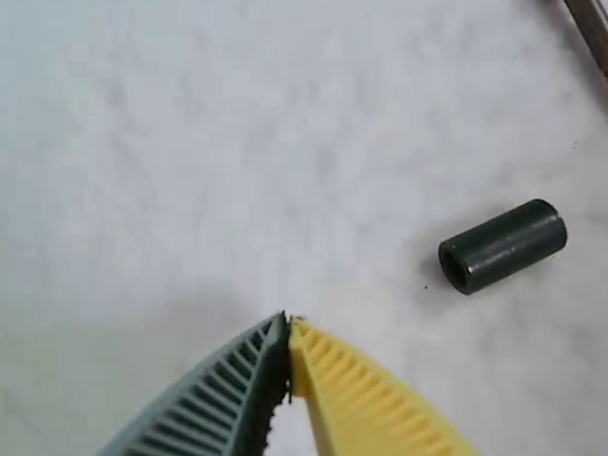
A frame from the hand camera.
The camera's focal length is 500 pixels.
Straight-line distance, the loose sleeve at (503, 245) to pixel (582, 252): 3.1 centimeters.
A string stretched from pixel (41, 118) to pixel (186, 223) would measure 6.1 centimeters.
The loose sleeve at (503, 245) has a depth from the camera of 15.0 centimeters.
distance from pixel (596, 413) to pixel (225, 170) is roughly 13.6 centimeters
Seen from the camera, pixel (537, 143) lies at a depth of 16.9 centimeters.
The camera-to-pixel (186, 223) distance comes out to 16.1 centimeters.
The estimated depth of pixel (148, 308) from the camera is 15.3 centimeters.
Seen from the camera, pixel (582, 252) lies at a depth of 15.9 centimeters.
